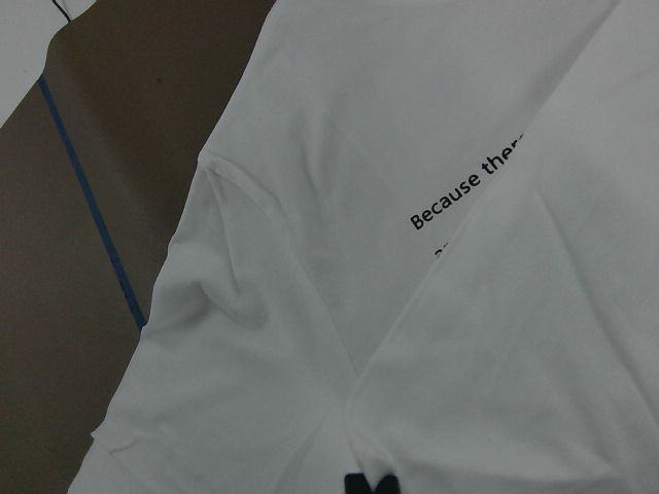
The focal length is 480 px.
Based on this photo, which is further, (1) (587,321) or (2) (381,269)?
(2) (381,269)

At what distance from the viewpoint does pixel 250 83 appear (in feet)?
1.124

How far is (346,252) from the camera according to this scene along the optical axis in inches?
11.90

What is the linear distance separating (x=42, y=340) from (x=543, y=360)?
0.438 m

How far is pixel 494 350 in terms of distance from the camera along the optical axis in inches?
8.35

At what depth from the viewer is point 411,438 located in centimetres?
18.5

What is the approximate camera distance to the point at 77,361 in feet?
1.392

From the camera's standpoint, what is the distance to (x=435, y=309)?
0.688ft

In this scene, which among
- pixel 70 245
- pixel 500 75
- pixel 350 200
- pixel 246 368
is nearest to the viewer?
pixel 500 75

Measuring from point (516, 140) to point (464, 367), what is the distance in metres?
0.128

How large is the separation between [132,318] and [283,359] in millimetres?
151

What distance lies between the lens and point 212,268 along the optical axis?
13.91 inches

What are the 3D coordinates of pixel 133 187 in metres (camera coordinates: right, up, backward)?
(-0.165, 0.048, -0.397)

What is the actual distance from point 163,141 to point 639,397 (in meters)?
0.354

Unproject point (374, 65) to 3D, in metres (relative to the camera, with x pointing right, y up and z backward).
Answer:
(0.027, 0.113, -0.298)

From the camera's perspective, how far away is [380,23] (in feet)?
0.973

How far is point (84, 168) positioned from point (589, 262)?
0.406m

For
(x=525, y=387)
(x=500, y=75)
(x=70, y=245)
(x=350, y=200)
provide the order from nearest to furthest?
(x=525, y=387) < (x=500, y=75) < (x=350, y=200) < (x=70, y=245)

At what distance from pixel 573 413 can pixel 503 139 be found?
0.465 feet

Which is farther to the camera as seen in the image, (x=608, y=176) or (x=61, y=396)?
(x=61, y=396)

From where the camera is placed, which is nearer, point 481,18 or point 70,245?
point 481,18

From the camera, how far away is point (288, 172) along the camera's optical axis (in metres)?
0.325

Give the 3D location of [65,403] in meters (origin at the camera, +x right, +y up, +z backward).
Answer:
(-0.240, -0.144, -0.430)
